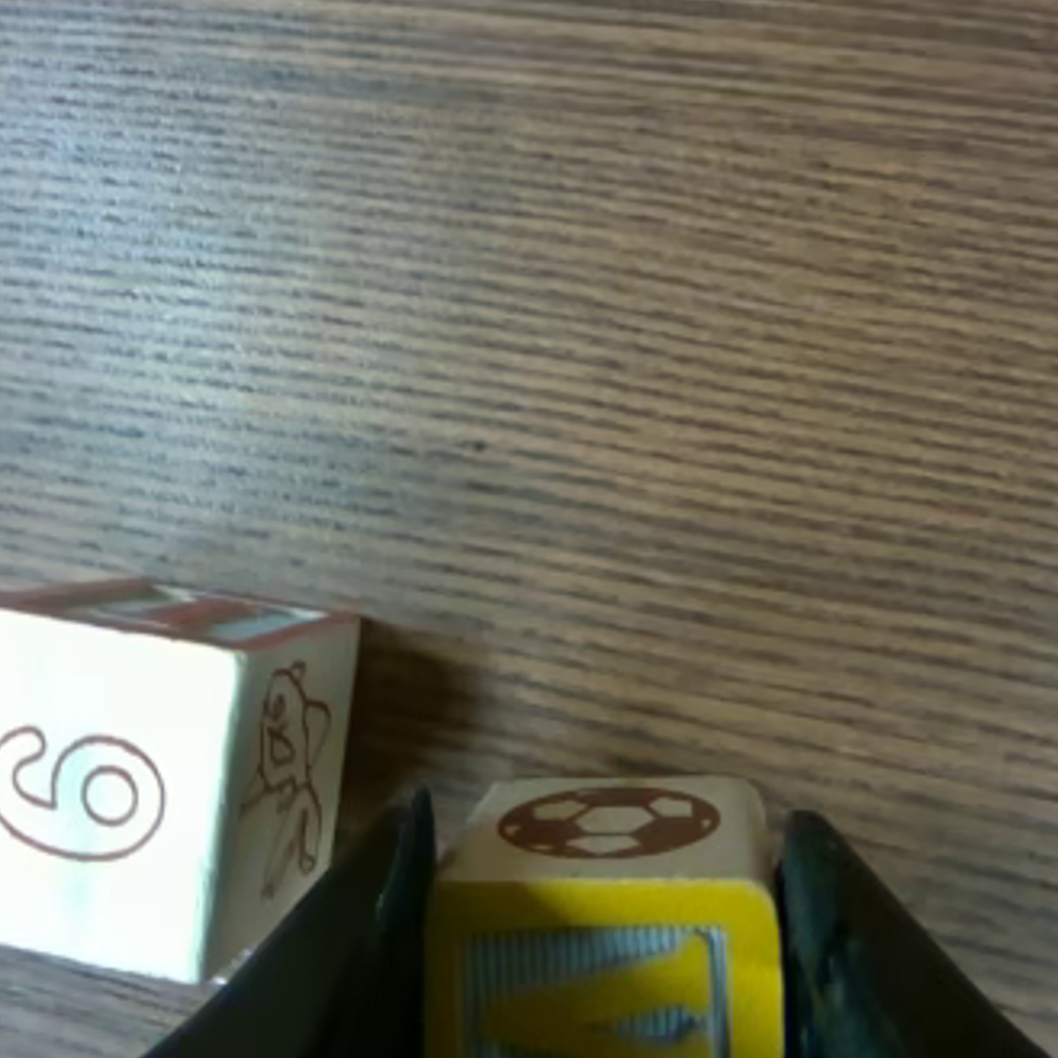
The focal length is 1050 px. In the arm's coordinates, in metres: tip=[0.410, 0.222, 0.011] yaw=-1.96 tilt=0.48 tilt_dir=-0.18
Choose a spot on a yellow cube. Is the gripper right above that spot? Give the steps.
Yellow cube: at (606, 927)
Spot straight below the gripper: (605, 861)
Error right in the picture ≈ 0.002 m
Error up in the picture ≈ 0.001 m
Picture right, in the arm's axes = (cos(yaw), sin(yaw)) = (cos(-1.96), sin(-1.96)) = (-0.379, -0.925)
Picture up, in the arm's axes = (-sin(yaw), cos(yaw)) = (0.925, -0.379)
Move = error right * picture right + error up * picture up = 0.002 * (-0.379, -0.925) + 0.001 * (0.925, -0.379) = (0.000, -0.002) m
Goal = tip + move = (0.410, 0.222) + (0.000, -0.002) = (0.410, 0.220) m
Distance to move = sqrt(0.000^2 + (-0.002)^2) = 0.002 m
Lined up (within 0.02 m)? 0.002 < 0.02, so yes
